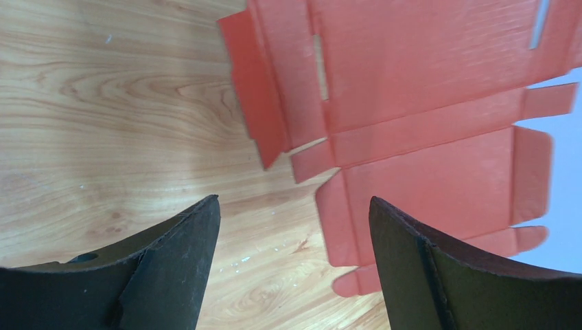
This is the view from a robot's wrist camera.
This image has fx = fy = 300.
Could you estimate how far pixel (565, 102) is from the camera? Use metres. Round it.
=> The camera is 0.18 m from pixel (565, 102).
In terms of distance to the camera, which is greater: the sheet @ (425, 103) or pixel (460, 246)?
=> My answer is the sheet @ (425, 103).
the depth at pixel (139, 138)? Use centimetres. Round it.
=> Looks like 23 cm.
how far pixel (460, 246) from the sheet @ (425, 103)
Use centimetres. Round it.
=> Around 11 cm.
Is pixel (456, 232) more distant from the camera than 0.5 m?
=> Nope.
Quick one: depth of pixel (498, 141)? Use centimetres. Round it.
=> It's 19 cm away.
